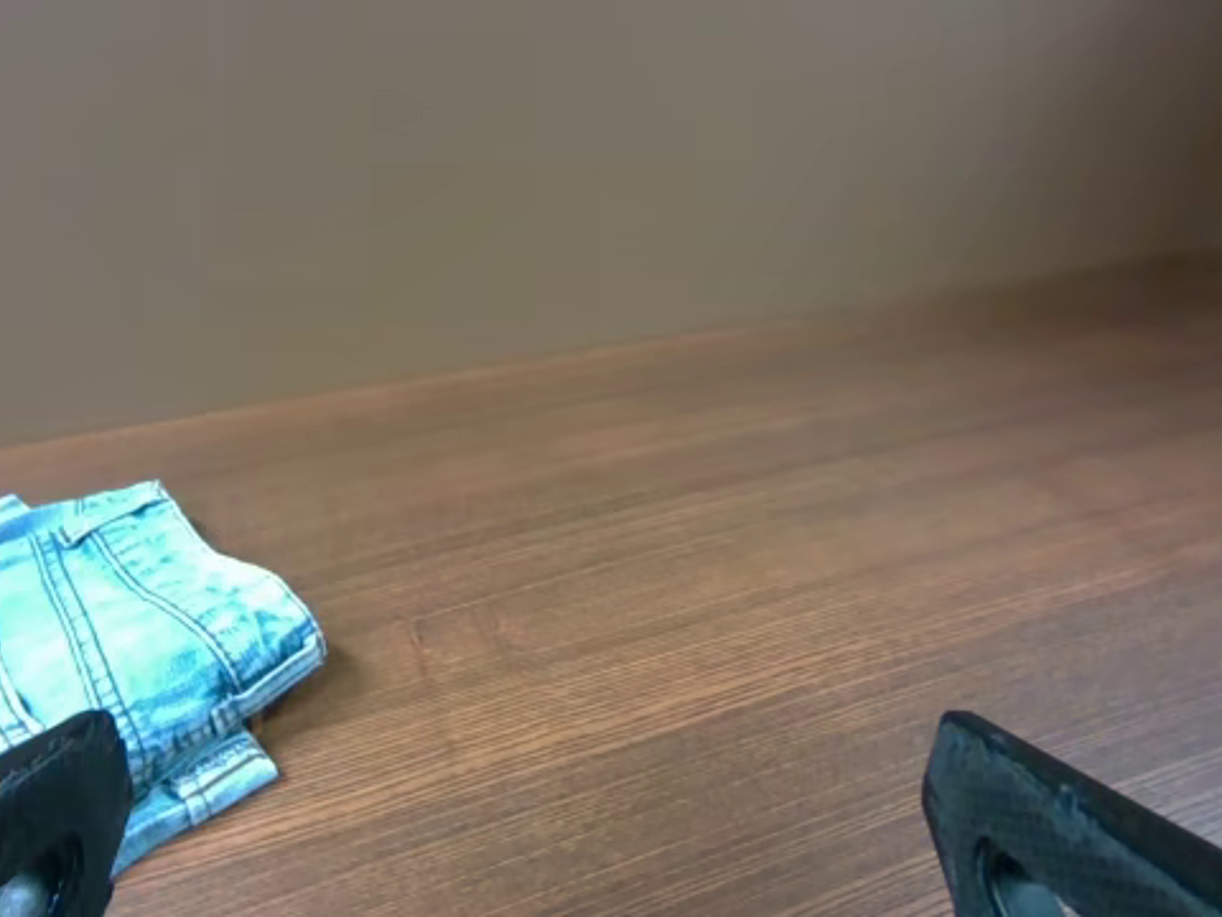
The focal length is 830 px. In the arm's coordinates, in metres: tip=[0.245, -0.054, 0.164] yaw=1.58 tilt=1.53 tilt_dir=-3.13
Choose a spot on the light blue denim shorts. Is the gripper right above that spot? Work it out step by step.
Light blue denim shorts: pixel (70, 610)
Spot straight below the gripper: below the picture
Gap right in the picture ≈ -0.198 m
Gap up in the picture ≈ 0.202 m
Picture right, in the arm's axes = (cos(yaw), sin(yaw)) = (cos(1.58), sin(1.58)) = (-0.009, 1.000)
Picture up, in the arm's axes = (-sin(yaw), cos(yaw)) = (-1.000, -0.009)
Move = gap right * picture right + gap up * picture up = -0.198 * (-0.009, 1.000) + 0.202 * (-1.000, -0.009) = (-0.200, -0.200) m
Target = tip + move = (0.245, -0.054) + (-0.200, -0.200) = (0.045, -0.254) m
Length of the move = sqrt((-0.200)^2 + (-0.200)^2) = 0.283 m
Lined up (within 0.02 m)? 0.283 >= 0.02, so no
